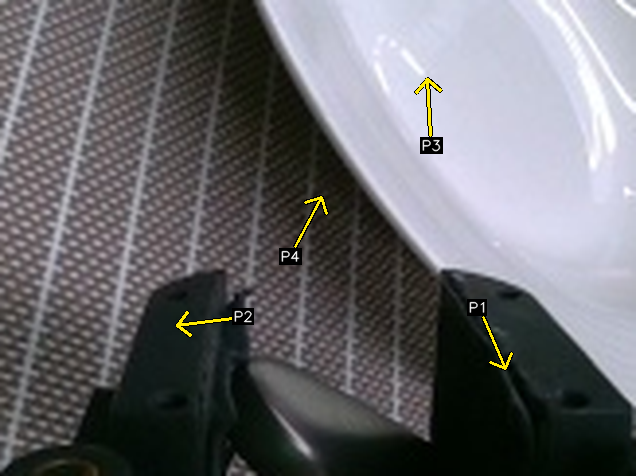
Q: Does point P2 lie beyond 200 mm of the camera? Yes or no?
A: No
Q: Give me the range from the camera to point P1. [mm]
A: About 85 mm
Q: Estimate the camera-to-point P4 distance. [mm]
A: About 186 mm
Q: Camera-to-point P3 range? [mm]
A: About 220 mm
